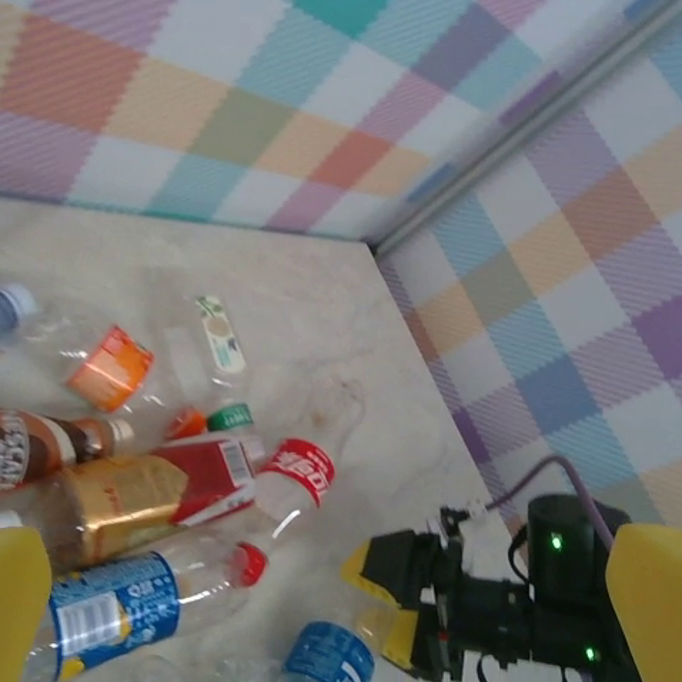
Question: If I tell you to grab whichever is farther left in the image, which do you take, the white cap at <19, 293> or the white label at <221, 338>?
Answer: The white cap

Question: Suppose the robot spins its wrist half a turn around the camera's viewing axis. Would the white cap at <19, 293> then appear right or left of the white label at <221, 338>?
Answer: Right

Question: If the frame stays fixed, which way must the picture move to put the blue label at <117, 607> in the centre, right or left?
Answer: Right

